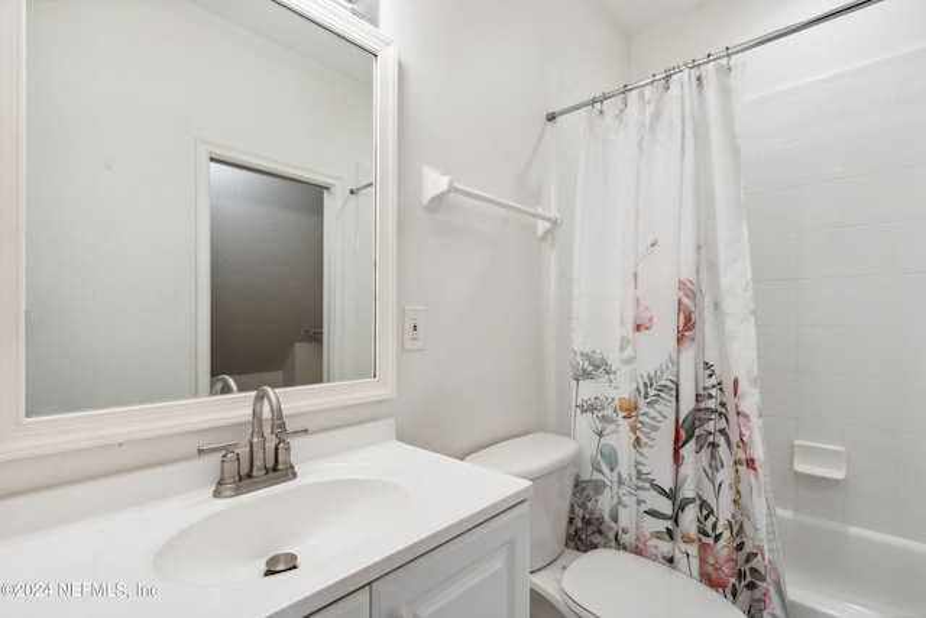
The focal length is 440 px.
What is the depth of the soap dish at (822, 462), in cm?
169.2
